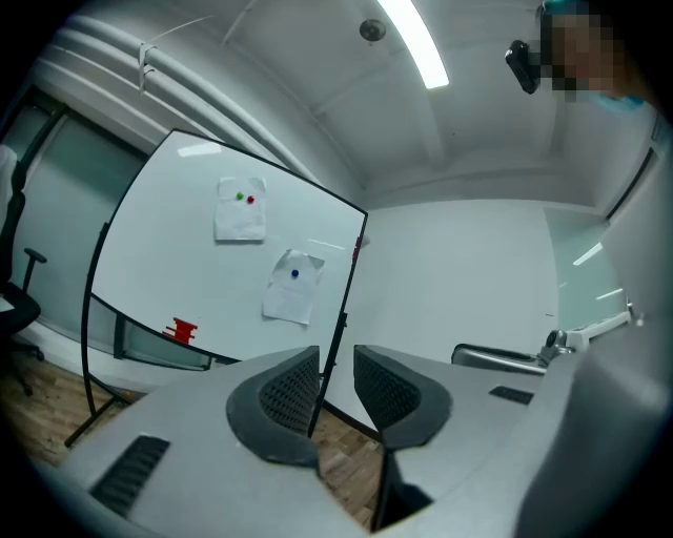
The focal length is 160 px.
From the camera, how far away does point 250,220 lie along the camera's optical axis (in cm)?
60.2

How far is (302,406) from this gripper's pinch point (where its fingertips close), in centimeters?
5.4

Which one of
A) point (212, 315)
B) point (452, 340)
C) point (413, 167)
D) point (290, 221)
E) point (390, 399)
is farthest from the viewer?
point (413, 167)

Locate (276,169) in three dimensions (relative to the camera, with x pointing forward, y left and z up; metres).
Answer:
(0.672, 0.304, 0.483)

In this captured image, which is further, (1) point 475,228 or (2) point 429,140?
(2) point 429,140

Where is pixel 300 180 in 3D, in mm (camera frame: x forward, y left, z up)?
(725, 192, 444)

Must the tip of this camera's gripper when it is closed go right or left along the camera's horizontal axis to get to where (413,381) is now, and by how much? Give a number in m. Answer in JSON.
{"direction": "right", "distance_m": 0.026}

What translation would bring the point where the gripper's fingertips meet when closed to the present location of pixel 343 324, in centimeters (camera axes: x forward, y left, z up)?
(63.7, -1.6, -21.8)

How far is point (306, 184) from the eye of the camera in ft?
2.422

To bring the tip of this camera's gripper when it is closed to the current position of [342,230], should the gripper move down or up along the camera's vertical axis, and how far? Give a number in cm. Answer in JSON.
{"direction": "up", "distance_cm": 24.9}

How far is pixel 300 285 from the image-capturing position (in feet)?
2.206

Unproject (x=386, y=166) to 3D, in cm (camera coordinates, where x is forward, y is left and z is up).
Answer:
(222.1, -76.4, 163.1)

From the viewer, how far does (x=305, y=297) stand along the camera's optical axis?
67.7cm

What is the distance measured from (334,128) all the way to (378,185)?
1.128 m

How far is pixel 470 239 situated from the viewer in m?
1.253

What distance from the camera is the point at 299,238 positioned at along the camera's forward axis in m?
0.694

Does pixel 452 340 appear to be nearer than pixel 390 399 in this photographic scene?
No

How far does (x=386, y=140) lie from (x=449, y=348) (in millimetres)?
2529

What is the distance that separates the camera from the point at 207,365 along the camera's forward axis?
1110 millimetres

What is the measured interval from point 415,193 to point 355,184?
3.395ft

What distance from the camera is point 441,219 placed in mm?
1535

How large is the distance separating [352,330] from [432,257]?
1109 millimetres

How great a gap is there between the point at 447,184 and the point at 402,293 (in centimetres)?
153.9

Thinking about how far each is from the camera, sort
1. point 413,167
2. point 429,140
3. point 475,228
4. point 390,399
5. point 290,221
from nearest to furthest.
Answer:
point 390,399 < point 290,221 < point 475,228 < point 429,140 < point 413,167

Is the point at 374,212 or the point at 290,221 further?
the point at 374,212

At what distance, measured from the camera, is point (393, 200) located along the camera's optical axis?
2106 millimetres

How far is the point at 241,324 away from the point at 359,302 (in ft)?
4.414
